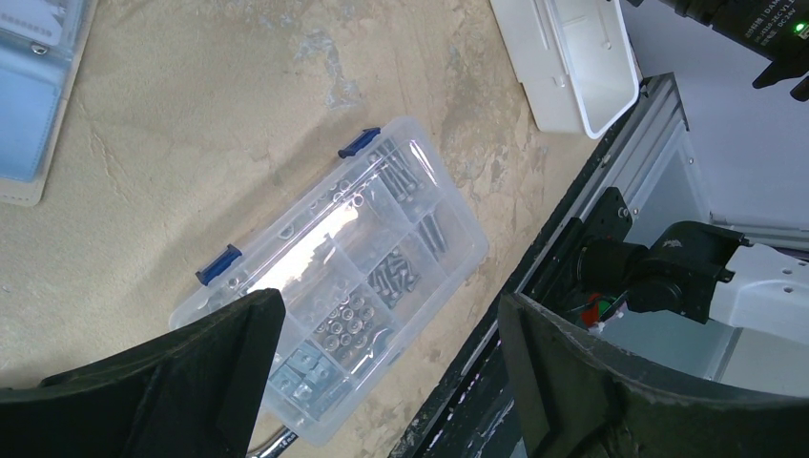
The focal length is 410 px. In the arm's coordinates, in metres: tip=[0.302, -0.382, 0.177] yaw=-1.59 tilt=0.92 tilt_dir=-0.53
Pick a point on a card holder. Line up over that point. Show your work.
Card holder: at (28, 105)
Spot straight below the gripper: (286, 258)
Error right in the image ≈ -0.120 m
Error up in the image ≈ 0.081 m
Image right, in the arm's axes = (cos(yaw), sin(yaw)) = (cos(-1.59), sin(-1.59)) = (-0.019, -1.000)
Image up, in the arm's axes = (-sin(yaw), cos(yaw)) = (1.000, -0.019)
Move = error right × image right + error up × image up = -0.120 × (-0.019, -1.000) + 0.081 × (1.000, -0.019) = (0.083, 0.118) m
Goal = tip + move = (0.302, -0.382) + (0.083, 0.118) = (0.385, -0.264) m
Distance to move = √(0.083² + 0.118²) = 0.144 m
Lined up before moving (within 0.02 m)? 0.144 ≥ 0.02, so no
